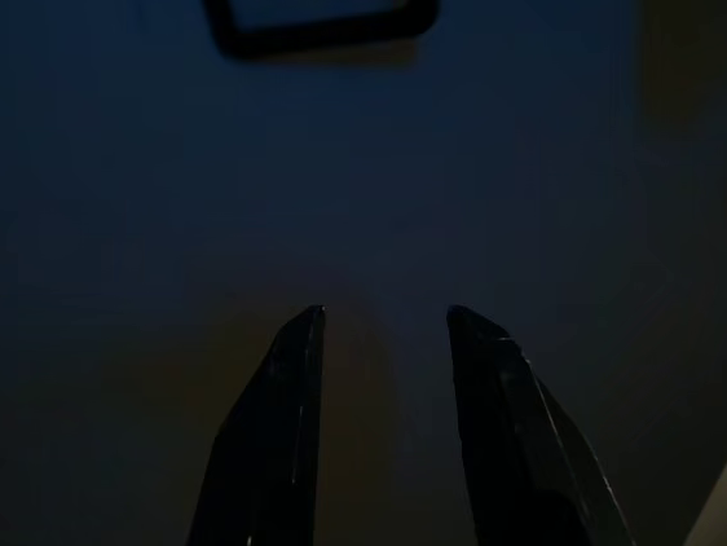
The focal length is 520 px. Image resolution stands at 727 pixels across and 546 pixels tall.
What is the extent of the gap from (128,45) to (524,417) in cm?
18.1

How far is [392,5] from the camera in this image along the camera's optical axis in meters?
0.187

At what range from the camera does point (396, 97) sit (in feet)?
0.683

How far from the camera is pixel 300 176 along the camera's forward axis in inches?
8.79

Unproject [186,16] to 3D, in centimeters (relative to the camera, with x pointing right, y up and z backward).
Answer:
(-6.2, 9.0, -17.9)

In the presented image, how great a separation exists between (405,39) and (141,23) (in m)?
0.095

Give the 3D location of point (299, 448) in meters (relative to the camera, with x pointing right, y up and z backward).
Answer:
(-0.009, -0.025, -0.073)

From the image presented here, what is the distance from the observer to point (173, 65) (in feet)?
0.619

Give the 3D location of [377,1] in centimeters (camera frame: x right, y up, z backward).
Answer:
(0.5, 9.8, -18.5)

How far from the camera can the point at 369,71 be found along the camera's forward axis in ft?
0.660

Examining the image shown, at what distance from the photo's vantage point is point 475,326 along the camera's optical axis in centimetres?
9.8

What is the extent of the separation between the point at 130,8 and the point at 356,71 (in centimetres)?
8.3

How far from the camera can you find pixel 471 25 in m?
0.196

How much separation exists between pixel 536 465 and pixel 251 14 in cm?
17.3

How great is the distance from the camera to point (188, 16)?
0.588 ft

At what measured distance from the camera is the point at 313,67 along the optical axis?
0.198 m
